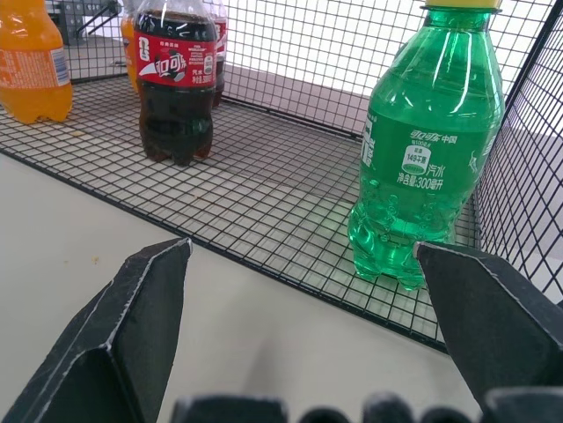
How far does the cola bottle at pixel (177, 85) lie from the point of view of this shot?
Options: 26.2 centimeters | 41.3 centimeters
26.2 centimeters
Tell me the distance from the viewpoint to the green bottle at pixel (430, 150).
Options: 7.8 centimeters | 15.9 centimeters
15.9 centimeters
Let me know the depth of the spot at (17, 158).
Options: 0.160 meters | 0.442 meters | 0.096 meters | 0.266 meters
0.266 meters
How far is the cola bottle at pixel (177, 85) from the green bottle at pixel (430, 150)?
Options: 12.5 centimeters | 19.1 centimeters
19.1 centimeters
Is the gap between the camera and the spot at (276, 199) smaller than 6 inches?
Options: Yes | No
No
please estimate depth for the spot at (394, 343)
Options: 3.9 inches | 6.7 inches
6.7 inches
